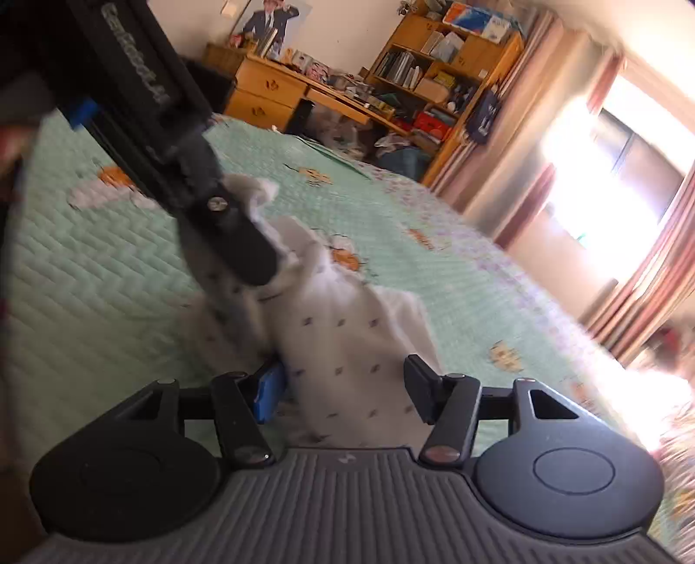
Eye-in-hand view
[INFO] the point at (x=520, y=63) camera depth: 72.7 inches
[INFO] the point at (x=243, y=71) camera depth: 47.7 inches
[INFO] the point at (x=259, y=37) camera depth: 58.8 inches
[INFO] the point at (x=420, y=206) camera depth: 48.4 inches
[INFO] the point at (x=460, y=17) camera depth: 70.7 inches
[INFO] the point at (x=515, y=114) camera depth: 78.8 inches
